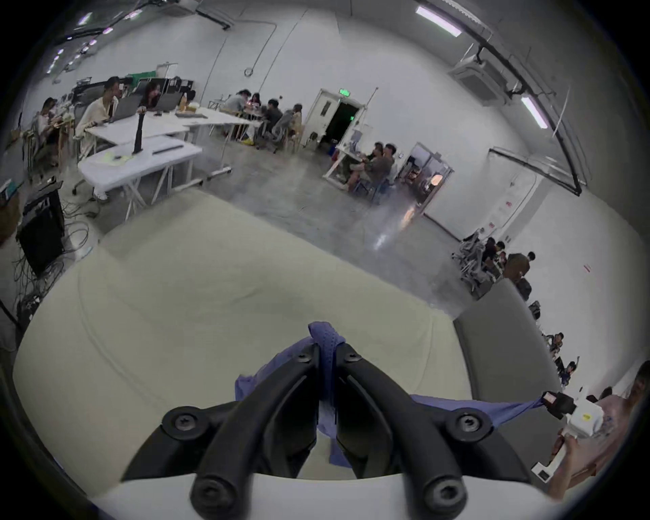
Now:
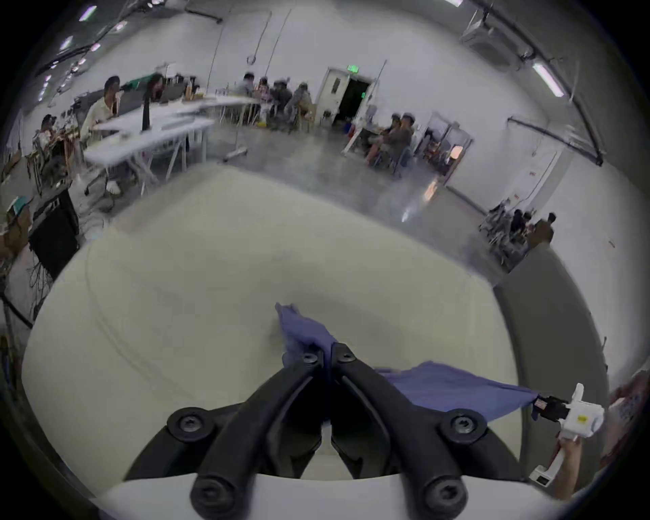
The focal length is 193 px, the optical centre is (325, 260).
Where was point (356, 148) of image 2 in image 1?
[338, 173]
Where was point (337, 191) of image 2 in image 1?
[313, 218]
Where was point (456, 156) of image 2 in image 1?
[436, 184]
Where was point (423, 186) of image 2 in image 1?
[400, 213]
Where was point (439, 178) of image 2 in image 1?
[417, 205]
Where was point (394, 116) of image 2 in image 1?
[377, 144]
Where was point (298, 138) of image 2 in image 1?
[283, 159]
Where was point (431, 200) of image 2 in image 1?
[406, 228]
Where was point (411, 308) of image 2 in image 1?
[365, 342]
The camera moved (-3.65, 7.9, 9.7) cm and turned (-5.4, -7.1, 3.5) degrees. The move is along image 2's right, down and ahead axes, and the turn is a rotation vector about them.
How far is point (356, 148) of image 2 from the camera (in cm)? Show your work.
Same point in image 1: (338, 173)
Lens distortion: too large to triangulate
Depth by eye ≈ 364.5 cm
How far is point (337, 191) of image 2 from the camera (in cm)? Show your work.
Same point in image 1: (313, 218)
Lens distortion: small
Corrected for the turn = (313, 218) rotated by (5.4, 7.1, -3.5) degrees = (334, 199)
Shift in y = 199 - 191 = 8 px, too small to triangulate
Depth by eye ≈ 221.3 cm
